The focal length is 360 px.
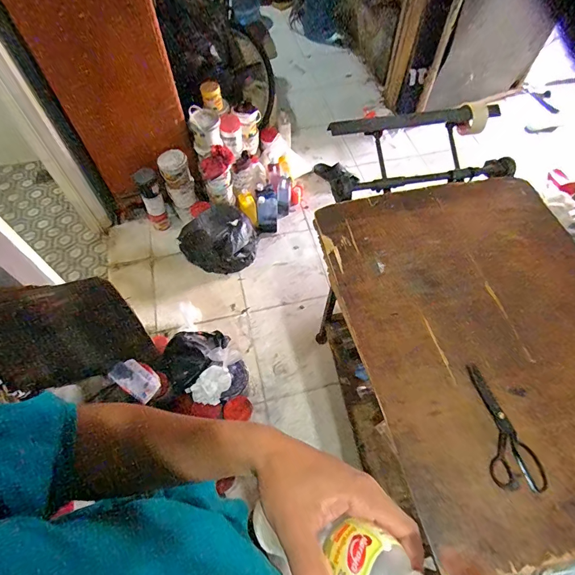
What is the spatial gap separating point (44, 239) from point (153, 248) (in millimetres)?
604

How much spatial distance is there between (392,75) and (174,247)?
5.554 feet

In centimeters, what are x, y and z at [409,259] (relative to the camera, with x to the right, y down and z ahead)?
(28.8, -6.6, 85.4)

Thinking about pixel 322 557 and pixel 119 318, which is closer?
pixel 322 557

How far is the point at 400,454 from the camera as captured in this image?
64.3 cm

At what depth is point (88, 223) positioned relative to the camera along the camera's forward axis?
1.938 m

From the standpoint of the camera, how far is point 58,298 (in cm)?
102.2

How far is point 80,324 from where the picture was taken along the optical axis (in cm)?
109.7

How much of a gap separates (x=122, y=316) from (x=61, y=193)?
1.199m

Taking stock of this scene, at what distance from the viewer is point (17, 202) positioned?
1.989m

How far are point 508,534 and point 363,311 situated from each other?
44.1cm

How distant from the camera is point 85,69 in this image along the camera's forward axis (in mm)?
1170

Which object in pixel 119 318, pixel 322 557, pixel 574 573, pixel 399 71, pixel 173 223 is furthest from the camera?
pixel 399 71

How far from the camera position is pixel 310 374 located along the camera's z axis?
1514mm

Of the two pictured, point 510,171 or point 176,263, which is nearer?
point 510,171

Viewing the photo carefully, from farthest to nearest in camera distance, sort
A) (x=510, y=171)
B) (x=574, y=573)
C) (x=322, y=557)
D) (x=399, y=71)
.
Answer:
(x=399, y=71) > (x=510, y=171) > (x=574, y=573) > (x=322, y=557)

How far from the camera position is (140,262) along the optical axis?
1.824 metres

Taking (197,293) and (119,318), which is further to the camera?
(197,293)

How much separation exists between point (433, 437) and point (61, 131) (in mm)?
1876

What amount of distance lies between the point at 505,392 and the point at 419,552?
21.11 inches

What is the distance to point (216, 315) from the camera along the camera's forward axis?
163.0 cm

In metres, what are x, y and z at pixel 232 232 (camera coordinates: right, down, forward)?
(-0.249, -0.249, 1.630)

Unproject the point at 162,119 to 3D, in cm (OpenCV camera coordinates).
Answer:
(-53.8, -72.6, 156.3)
